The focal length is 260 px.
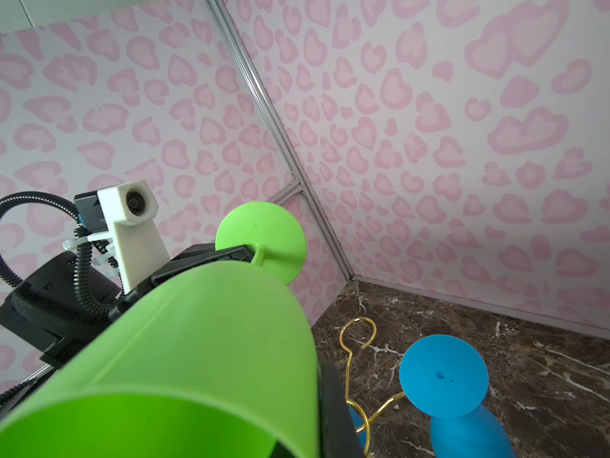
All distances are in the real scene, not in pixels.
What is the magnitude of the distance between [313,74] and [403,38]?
0.243 meters

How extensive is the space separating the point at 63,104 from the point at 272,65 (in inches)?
19.03

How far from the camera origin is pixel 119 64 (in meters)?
0.621

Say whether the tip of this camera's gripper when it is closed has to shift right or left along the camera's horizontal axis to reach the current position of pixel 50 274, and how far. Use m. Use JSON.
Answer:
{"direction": "left", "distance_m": 0.220}

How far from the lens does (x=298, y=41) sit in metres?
0.619

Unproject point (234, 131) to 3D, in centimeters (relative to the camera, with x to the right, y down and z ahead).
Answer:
(-20.7, -27.0, 76.9)

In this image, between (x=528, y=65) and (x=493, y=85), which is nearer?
(x=528, y=65)

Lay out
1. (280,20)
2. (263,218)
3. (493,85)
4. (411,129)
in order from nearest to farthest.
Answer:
(263,218) → (493,85) → (411,129) → (280,20)

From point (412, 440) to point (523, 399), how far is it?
20.4 centimetres

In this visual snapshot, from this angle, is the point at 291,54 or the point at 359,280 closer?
the point at 291,54

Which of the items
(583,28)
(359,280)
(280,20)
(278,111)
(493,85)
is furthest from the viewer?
(359,280)

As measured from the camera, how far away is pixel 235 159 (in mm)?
773

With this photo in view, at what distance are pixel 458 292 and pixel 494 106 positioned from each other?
44.6 centimetres

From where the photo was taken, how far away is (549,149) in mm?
389

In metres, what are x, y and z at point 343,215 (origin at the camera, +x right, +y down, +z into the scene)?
(0.131, -0.041, 0.851)

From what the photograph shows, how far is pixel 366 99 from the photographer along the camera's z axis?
0.573 metres

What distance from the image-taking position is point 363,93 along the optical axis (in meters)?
0.571

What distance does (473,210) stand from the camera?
0.527m

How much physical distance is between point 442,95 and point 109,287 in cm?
56.2

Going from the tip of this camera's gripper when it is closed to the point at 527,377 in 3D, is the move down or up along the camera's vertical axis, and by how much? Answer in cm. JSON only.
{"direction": "down", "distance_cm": 20.2}

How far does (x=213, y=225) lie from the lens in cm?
74.2

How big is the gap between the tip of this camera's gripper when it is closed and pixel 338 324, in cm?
75.0

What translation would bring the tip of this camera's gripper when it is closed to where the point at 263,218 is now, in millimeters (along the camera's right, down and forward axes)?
(-36, -59, 111)

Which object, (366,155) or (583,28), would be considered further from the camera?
(366,155)

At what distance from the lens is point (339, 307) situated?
2.830 ft

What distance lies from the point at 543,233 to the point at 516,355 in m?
0.227

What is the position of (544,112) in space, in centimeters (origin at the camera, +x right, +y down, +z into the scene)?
(36.2, -16.5, 37.3)
